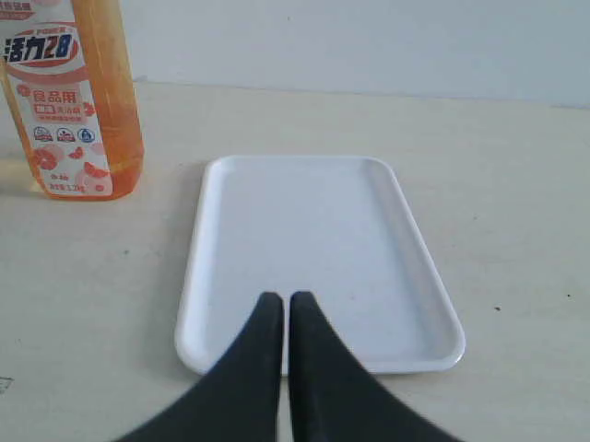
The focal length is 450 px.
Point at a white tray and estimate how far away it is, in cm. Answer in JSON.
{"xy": [324, 226], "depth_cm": 41.7}
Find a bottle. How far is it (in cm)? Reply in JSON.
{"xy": [64, 63], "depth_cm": 35.3}
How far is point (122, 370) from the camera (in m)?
0.29
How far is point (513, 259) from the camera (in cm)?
39.5
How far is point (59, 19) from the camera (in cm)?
33.3
